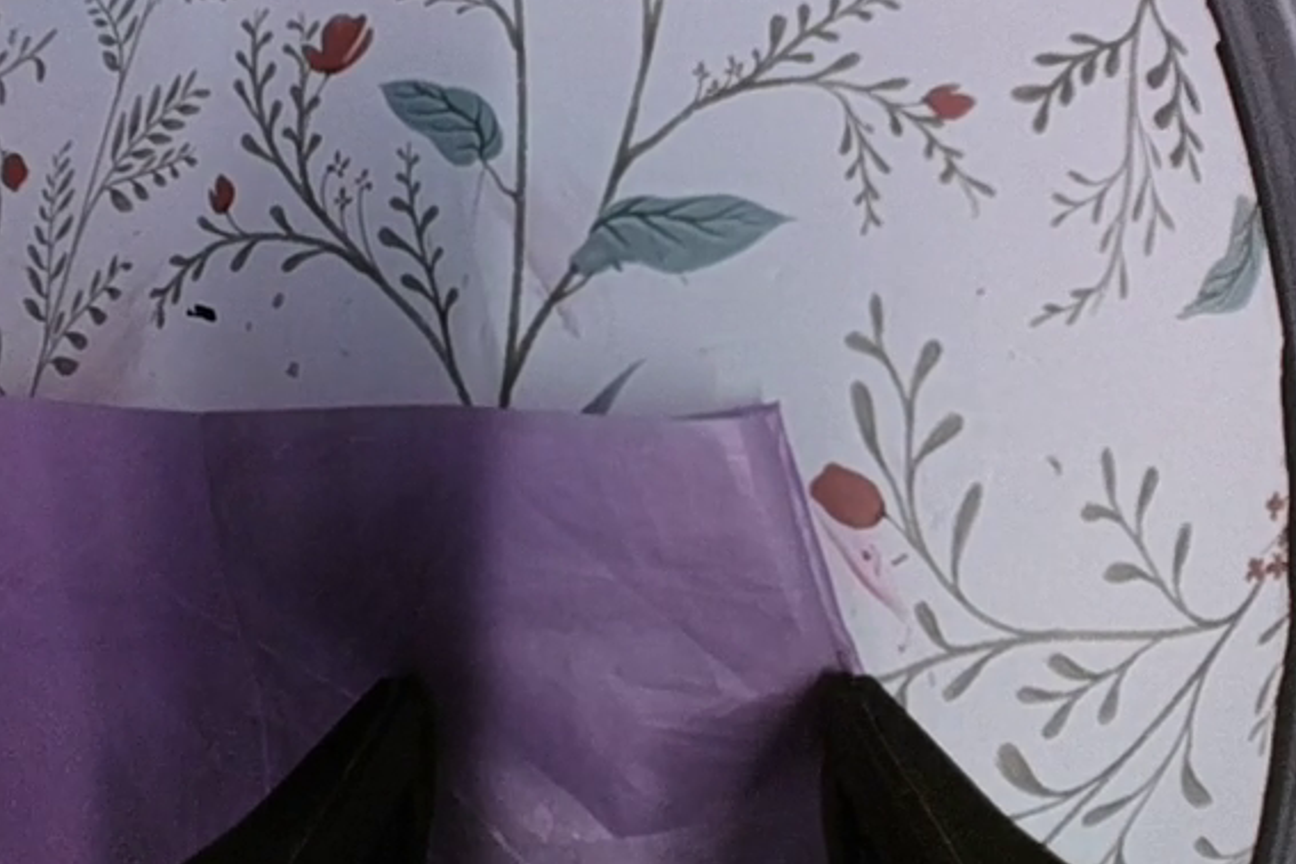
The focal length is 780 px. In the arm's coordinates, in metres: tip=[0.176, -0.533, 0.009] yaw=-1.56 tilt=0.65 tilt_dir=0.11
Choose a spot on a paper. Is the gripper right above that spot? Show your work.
Paper: at (312, 563)
Going straight down, the gripper lands at: (627, 716)
Offset right in the image ≈ -0.046 m
Offset up in the image ≈ 0.019 m
Image right, in the arm's axes = (cos(yaw), sin(yaw)) = (cos(-1.56), sin(-1.56)) = (0.011, -1.000)
Image up, in the arm's axes = (-sin(yaw), cos(yaw)) = (1.000, 0.011)
Move = offset right · image right + offset up · image up = -0.046 · (0.011, -1.000) + 0.019 · (1.000, 0.011) = (0.018, 0.046) m
Goal = tip + move = (0.176, -0.533) + (0.018, 0.046) = (0.194, -0.487) m
Length of the move = √(0.018² + 0.046²) = 0.049 m
Lined up (within 0.02 m)? 0.049 ≥ 0.02, so no
